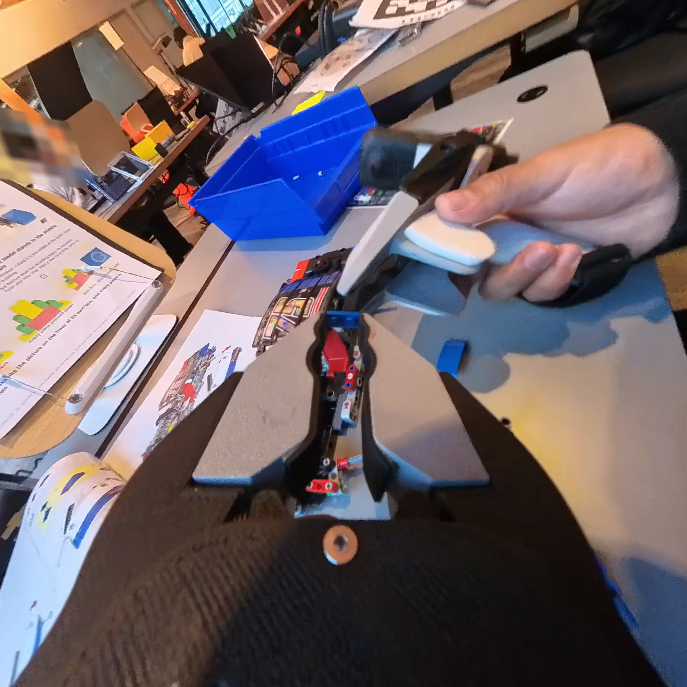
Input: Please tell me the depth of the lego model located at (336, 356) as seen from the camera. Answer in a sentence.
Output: From where the picture was taken, the lego model located at (336, 356) is about 26.0 cm away.
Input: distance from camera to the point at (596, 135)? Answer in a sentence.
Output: In this image, the depth of the point at (596, 135) is roughly 14.9 cm.
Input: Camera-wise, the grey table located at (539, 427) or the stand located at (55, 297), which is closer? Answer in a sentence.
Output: When the grey table located at (539, 427) and the stand located at (55, 297) are compared by distance to the camera, the closer is the grey table.
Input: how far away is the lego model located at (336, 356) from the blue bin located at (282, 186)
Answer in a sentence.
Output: Between the blue bin located at (282, 186) and the lego model located at (336, 356), the distance is 24.9 cm.
